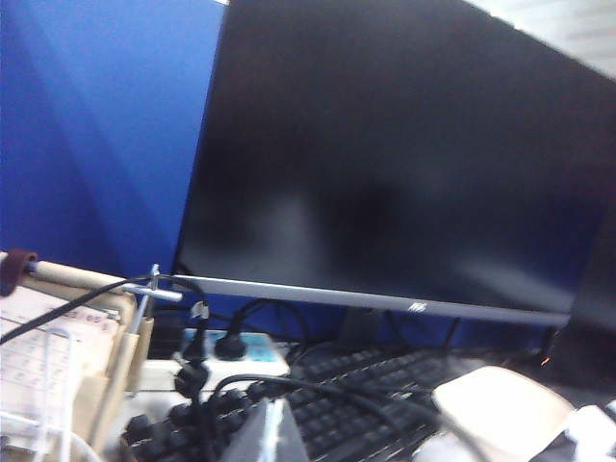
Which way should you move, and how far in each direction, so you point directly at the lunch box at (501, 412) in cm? Right by 19.3 cm, down by 29.1 cm
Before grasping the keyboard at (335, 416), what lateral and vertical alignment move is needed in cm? Right by 2.7 cm, down by 30.8 cm
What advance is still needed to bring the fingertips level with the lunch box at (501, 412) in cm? Approx. 23.4 cm
